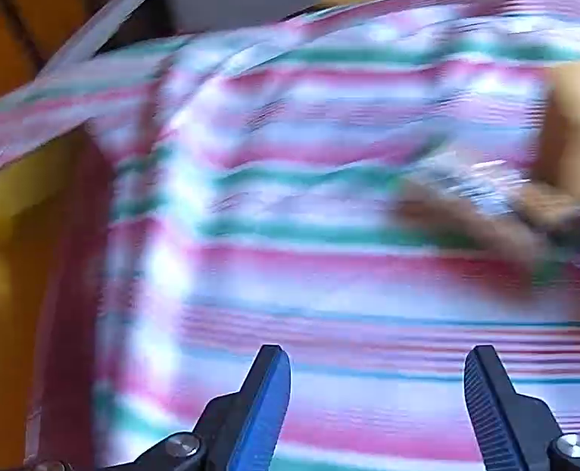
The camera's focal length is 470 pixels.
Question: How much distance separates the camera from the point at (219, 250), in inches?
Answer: Maybe 11.6 in.

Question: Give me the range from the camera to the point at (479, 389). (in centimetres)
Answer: Maybe 9.5 cm.

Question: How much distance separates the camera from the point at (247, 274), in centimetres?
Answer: It's 27.6 cm away.

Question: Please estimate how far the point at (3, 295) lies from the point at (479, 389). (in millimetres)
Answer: Roughly 391 mm.

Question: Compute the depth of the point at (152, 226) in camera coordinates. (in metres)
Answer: Approximately 0.299 m.

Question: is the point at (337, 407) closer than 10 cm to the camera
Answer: No

